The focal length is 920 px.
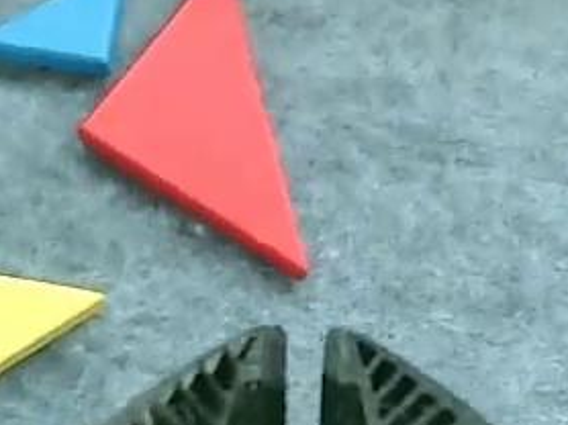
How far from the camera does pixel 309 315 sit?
23.5cm

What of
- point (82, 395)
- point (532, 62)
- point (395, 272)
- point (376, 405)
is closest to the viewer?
point (376, 405)

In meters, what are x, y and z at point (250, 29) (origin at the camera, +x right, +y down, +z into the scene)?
(-0.009, -0.051, 0.258)

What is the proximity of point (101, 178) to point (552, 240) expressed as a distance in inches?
4.81

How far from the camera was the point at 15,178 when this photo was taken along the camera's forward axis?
0.236 meters

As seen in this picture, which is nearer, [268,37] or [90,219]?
[90,219]

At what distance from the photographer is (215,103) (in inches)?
9.48

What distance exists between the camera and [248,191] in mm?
234

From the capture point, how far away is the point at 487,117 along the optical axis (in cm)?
26.0

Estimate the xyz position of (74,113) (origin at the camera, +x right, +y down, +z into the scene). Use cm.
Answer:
(-5.4, -2.6, 24.3)

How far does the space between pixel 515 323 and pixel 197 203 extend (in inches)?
3.51

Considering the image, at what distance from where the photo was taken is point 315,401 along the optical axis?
22.8 cm

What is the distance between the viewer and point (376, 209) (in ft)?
0.810

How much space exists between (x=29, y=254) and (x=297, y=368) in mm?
71

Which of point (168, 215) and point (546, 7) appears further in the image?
point (546, 7)

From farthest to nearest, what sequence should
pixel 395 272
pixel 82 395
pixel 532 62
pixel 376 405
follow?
pixel 532 62 → pixel 395 272 → pixel 82 395 → pixel 376 405

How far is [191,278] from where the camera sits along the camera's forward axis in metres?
0.234

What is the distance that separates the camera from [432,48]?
265mm

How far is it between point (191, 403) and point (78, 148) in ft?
0.472

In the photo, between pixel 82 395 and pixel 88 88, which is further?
pixel 88 88

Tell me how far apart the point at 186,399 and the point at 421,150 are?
158mm

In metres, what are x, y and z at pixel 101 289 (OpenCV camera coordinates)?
(-0.045, 0.019, 0.230)
